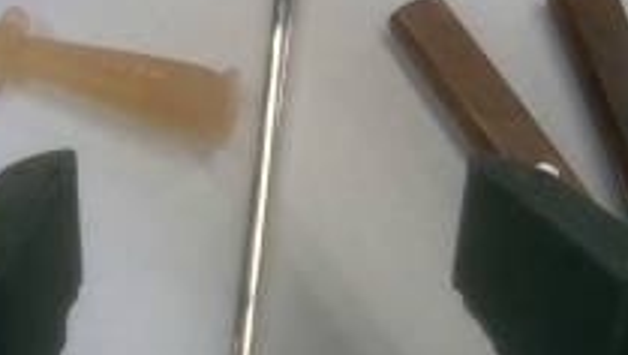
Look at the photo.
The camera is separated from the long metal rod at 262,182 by 171 millimetres.
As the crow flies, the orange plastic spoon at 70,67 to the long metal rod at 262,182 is 62 millimetres.
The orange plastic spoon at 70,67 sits 171 millimetres from the camera.
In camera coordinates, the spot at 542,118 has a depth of 181 millimetres.
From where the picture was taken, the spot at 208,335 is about 153 millimetres away.
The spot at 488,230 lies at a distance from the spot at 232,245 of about 81 millimetres.
